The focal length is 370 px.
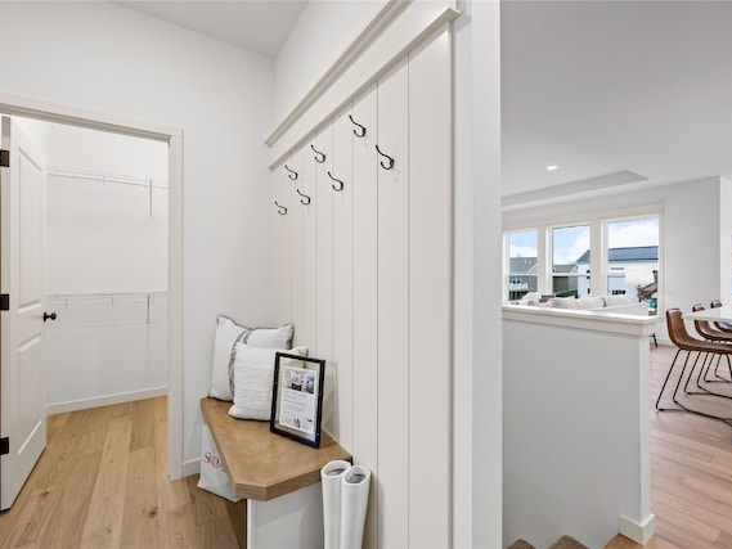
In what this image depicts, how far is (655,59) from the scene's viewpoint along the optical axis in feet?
8.44

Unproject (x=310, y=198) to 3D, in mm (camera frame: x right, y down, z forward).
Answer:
(-275, -375, 1830)

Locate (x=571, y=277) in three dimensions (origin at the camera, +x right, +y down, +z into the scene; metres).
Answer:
(3.98, 0.05, 7.26)

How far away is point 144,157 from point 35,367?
204cm

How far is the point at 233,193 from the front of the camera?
2.32 meters

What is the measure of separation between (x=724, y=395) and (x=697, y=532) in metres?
2.54

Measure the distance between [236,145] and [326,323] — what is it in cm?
138

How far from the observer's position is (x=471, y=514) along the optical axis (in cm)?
95

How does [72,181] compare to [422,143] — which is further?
[72,181]

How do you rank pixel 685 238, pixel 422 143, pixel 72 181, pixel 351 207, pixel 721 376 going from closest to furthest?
pixel 422 143, pixel 351 207, pixel 72 181, pixel 721 376, pixel 685 238

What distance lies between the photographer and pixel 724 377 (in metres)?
4.16

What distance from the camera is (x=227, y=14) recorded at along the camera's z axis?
205cm

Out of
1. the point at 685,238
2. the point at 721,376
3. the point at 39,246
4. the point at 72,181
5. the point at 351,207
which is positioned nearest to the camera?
the point at 351,207

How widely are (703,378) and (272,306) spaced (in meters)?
4.65

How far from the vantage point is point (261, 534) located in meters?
1.30

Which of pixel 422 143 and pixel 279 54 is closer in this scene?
pixel 422 143

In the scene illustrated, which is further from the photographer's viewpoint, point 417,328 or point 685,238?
point 685,238

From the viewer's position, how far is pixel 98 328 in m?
3.20

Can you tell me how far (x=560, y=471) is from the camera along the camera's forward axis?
1.98 m

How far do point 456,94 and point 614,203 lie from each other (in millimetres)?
6843

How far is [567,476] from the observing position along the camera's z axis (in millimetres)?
1947

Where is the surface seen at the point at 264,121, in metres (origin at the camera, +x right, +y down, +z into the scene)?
(-0.67, -1.01, 2.43)

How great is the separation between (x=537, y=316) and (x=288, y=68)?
203 cm
